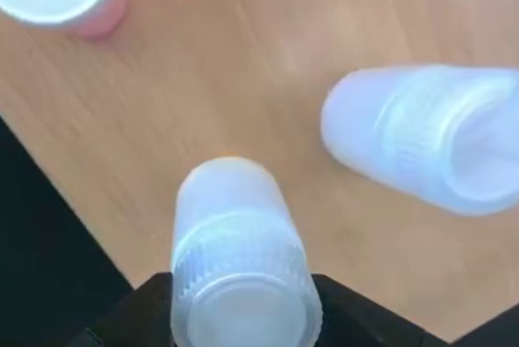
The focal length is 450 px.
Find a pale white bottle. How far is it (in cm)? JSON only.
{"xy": [238, 273], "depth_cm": 8.8}
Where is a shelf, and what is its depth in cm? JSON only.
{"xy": [308, 43], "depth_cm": 14.9}
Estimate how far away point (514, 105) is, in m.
0.09
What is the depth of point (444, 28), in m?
0.15
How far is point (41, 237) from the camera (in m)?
0.17
